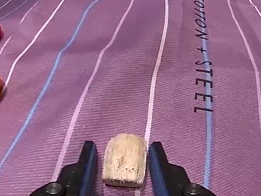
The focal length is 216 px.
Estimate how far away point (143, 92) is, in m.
0.157
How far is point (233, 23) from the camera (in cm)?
21.3
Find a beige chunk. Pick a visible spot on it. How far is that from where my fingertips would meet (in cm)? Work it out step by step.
Where the fingertips would meet: pixel (122, 150), depth: about 12.9 cm
Beige chunk: pixel (124, 160), depth: about 10.9 cm
Ahead = object depth - fingertip depth = 10.9 - 12.9 = -2.0 cm
Right of the fingertips: about 0.1 cm
Down from the fingertips: about 0.0 cm
Total distance = sqrt(ahead^2 + right^2 + down^2) = sqrt((-2.0)^2 + 0.1^2 + 0.0^2) = 2.0 cm
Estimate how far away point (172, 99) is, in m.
0.152
